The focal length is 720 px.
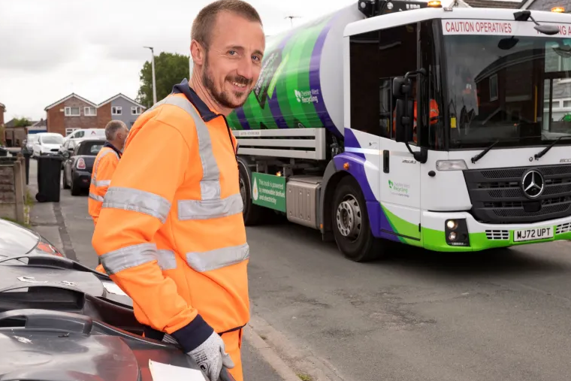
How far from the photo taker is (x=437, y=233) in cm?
761

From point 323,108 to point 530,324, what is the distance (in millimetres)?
4273

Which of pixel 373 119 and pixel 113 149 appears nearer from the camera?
pixel 113 149

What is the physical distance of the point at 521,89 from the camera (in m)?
7.85

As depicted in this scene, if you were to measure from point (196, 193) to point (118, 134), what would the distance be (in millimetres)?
5016

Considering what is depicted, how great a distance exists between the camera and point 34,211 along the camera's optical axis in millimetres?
15311

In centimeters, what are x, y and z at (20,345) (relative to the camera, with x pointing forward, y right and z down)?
(197, -72, 42)

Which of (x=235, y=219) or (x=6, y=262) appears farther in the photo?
(x=6, y=262)

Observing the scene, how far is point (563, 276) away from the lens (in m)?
8.06

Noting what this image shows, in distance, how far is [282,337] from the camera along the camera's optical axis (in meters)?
5.93

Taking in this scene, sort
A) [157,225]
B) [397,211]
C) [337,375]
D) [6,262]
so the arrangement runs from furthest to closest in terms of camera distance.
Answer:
[397,211] → [337,375] → [6,262] → [157,225]

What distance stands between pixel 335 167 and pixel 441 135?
2.06m

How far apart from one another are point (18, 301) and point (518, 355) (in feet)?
13.1

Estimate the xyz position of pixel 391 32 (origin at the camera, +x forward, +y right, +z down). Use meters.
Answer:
(8.17, 1.21, -1.80)

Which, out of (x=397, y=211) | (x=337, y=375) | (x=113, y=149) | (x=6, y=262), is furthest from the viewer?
(x=397, y=211)

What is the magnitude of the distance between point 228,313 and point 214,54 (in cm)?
85

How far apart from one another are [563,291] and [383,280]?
1.91 m

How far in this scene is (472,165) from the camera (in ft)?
24.9

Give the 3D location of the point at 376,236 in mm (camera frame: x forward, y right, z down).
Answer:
(8606, 1093, 553)

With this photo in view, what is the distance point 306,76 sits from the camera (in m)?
9.71

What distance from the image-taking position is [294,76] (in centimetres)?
1003

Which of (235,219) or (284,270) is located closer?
(235,219)

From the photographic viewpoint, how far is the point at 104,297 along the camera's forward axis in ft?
9.07
